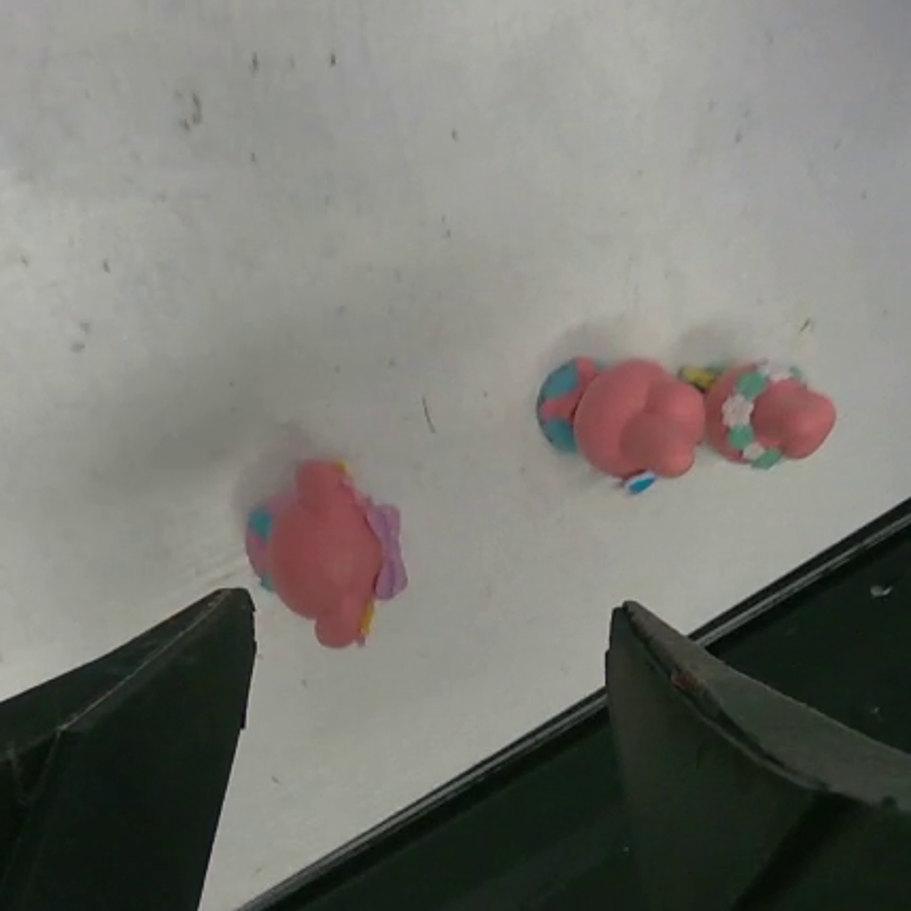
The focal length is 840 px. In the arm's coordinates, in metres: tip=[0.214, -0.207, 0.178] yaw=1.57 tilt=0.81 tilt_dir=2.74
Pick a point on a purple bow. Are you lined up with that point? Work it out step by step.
Purple bow: pixel (385, 519)
Where the gripper would land if it went straight down: (297, 517)
Offset right in the image: about 0.027 m
Offset up in the image: about -0.002 m
Image right, in the arm's axes = (cos(yaw), sin(yaw)) = (cos(1.57), sin(1.57)) = (0.001, 1.000)
Image up, in the arm's axes = (-sin(yaw), cos(yaw)) = (-1.000, 0.001)
Move = offset right * image right + offset up * image up = 0.027 * (0.001, 1.000) + (-0.002) * (-1.000, 0.001) = (0.002, 0.027) m
New position = tip + move = (0.214, -0.207) + (0.002, 0.027) = (0.216, -0.180) m
Distance to move = sqrt(0.002^2 + 0.027^2) = 0.027 m
Lined up (within 0.02 m)? 0.027 >= 0.02, so no
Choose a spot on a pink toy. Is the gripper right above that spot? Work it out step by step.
Pink toy: pixel (323, 546)
Where the gripper would land if it went straight down: (297, 517)
Offset right in the image: about 0.006 m
Offset up in the image: about -0.008 m
Image right, in the arm's axes = (cos(yaw), sin(yaw)) = (cos(1.57), sin(1.57)) = (0.001, 1.000)
Image up, in the arm's axes = (-sin(yaw), cos(yaw)) = (-1.000, 0.001)
Move = offset right * image right + offset up * image up = 0.006 * (0.001, 1.000) + (-0.008) * (-1.000, 0.001) = (0.008, 0.006) m
New position = tip + move = (0.214, -0.207) + (0.008, 0.006) = (0.222, -0.201) m
Distance to move = sqrt(0.008^2 + 0.006^2) = 0.010 m
Lined up (within 0.02 m)? 0.010 < 0.02, so yes
